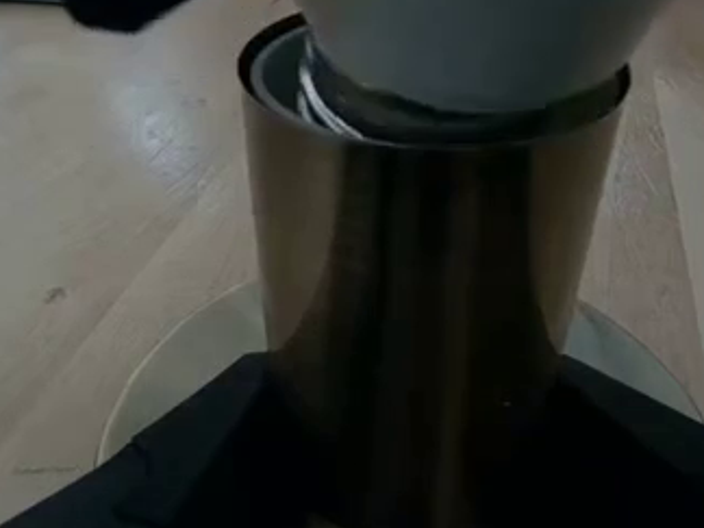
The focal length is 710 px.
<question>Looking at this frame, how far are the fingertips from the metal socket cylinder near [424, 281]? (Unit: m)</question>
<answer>0.042 m</answer>
